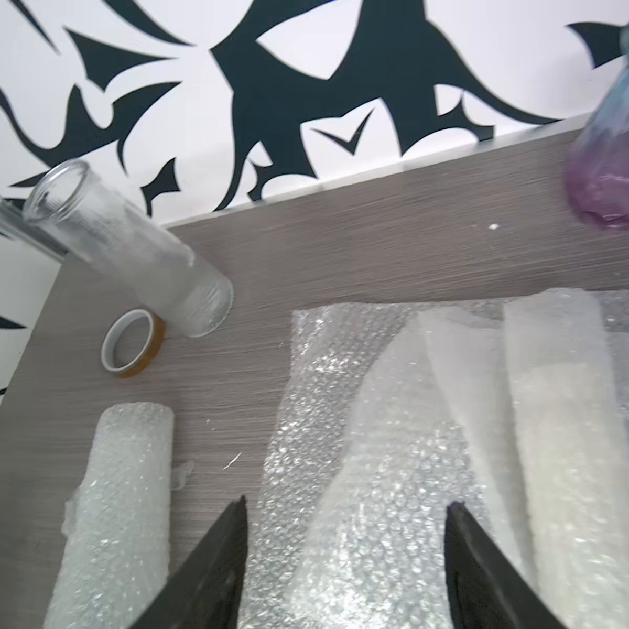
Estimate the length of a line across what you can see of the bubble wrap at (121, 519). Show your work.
True span ≈ 8.9 cm
Edges: (71, 509), (168, 530)
Span in pixels = sqrt((168 - 71)^2 + (530 - 509)^2) = 99 px
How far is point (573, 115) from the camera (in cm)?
42.2
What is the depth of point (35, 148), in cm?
49.9
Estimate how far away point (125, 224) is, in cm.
32.6
